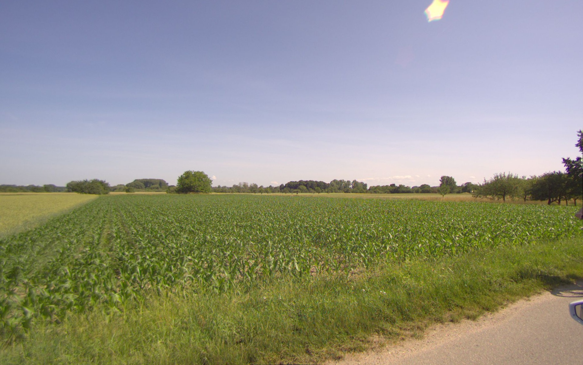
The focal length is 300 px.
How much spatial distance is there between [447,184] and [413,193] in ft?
25.6

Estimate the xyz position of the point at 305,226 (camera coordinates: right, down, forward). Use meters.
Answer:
(0.57, 1.92, 14.41)

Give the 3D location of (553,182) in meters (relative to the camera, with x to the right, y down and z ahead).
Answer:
(40.23, -0.24, 46.37)

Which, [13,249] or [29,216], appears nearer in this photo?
[13,249]

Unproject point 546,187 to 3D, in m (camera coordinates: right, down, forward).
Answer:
(39.79, 0.49, 47.07)

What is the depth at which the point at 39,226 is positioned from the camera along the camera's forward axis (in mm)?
17519

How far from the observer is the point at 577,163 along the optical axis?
152 ft

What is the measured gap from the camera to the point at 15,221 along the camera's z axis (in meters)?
16.4

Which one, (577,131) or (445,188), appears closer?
(577,131)

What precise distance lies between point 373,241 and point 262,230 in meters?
4.80

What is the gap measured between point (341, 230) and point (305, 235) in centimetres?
157

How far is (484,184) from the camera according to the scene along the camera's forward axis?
182ft

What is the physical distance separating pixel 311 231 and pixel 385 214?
12.5 meters

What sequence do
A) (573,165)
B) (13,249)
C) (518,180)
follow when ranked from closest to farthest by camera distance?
(13,249), (573,165), (518,180)

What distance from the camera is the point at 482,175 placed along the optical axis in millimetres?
55529

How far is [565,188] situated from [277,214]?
5140 cm

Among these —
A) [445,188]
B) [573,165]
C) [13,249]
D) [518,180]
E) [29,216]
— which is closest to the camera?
[13,249]

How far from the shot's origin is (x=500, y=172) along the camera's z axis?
54.9m

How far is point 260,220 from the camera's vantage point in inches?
709

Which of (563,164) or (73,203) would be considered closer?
(73,203)

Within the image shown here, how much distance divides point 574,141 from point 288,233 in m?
57.0

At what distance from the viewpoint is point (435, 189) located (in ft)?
223

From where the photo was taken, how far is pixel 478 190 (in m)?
56.6
